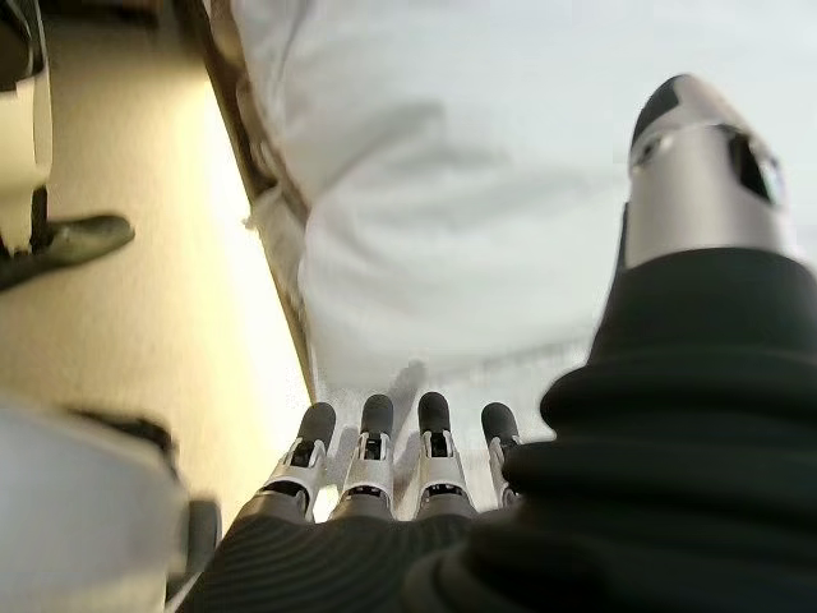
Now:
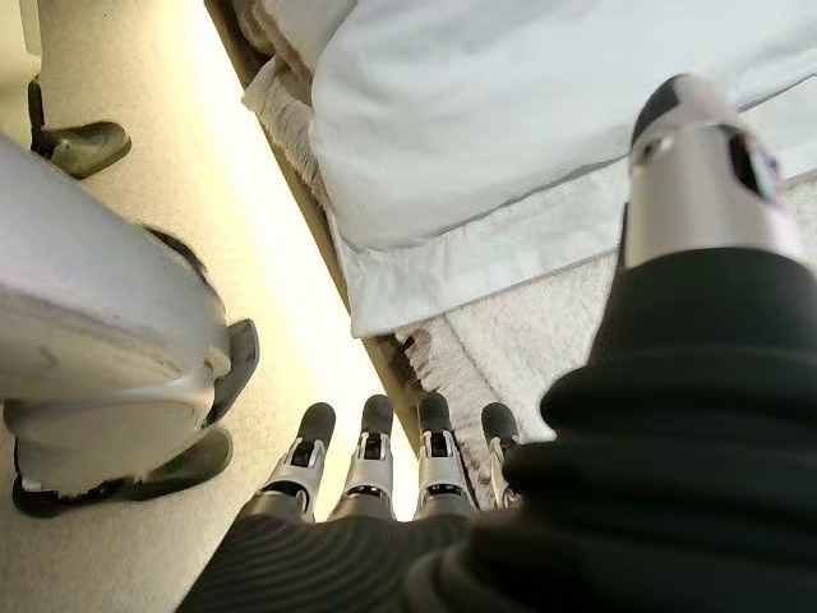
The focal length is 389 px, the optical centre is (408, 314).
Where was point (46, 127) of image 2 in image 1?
[49, 218]
